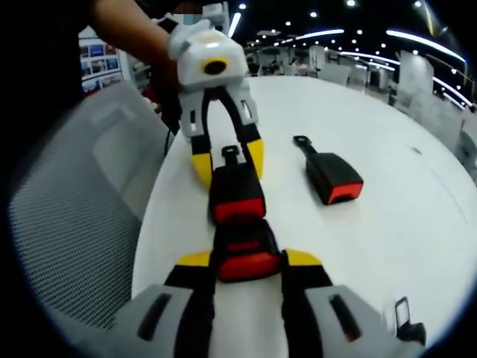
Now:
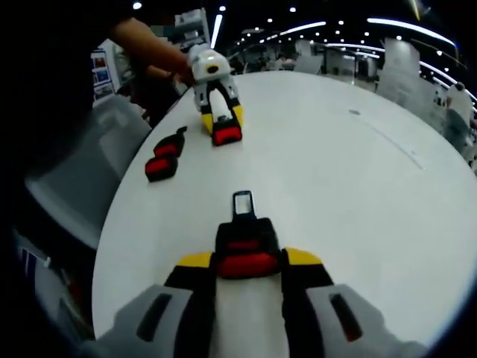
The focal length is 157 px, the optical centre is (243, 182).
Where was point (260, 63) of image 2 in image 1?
[273, 66]
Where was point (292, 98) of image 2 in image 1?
[353, 118]
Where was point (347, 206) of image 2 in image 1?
out of view
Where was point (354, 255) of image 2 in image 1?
out of view
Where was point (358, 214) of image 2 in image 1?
out of view
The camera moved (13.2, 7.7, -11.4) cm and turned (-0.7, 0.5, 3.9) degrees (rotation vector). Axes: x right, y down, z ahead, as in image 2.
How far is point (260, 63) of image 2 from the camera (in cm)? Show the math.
Match in image 1: (273, 66)
Lens distortion: too large to triangulate
Estimated depth ≈ 443.3 cm
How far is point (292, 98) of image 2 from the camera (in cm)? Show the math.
Match in image 1: (353, 118)
Lens distortion: too large to triangulate
Estimated depth ≈ 45.6 cm
